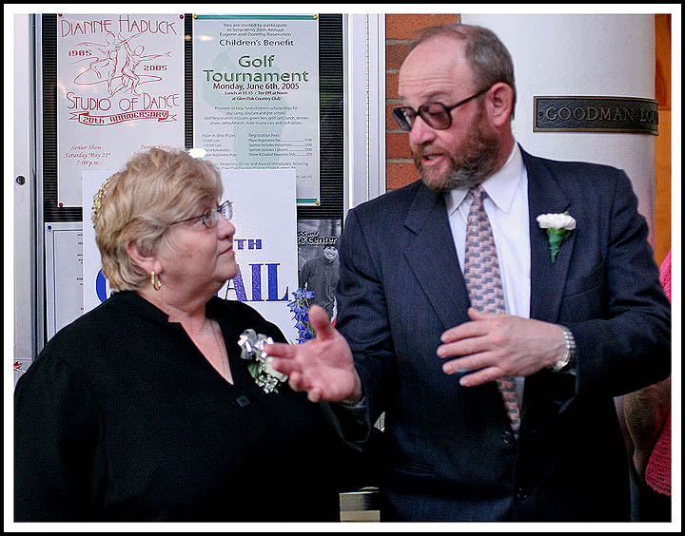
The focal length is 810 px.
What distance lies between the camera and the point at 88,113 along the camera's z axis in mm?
3219

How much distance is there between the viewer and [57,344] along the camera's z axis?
6.72ft

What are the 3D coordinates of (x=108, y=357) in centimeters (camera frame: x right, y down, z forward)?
(-59, 23, 204)

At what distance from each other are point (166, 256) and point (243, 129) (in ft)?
3.93

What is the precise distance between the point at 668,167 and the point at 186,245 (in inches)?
119

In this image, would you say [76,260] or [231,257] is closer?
[231,257]

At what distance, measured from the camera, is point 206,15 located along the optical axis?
3209 millimetres

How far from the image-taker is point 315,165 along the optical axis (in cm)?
326

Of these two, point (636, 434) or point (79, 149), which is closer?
point (636, 434)

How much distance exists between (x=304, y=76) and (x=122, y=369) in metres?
1.64

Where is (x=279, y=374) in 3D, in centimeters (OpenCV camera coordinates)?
(-17, 29, 218)

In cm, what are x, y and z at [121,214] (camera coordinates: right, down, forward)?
(-59, -14, 216)

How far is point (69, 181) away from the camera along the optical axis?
3232 mm

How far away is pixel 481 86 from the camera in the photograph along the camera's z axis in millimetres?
2082

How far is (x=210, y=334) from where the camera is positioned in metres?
2.27

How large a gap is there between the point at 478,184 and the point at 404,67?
36 centimetres

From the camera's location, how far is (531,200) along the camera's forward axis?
2092 mm

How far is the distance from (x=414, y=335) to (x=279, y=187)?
1.34 meters

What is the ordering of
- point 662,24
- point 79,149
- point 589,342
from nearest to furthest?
point 589,342 < point 79,149 < point 662,24

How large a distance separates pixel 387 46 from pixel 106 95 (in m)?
1.14

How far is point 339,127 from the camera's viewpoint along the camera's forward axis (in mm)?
3260

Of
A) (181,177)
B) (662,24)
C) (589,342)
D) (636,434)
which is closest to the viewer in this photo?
(589,342)
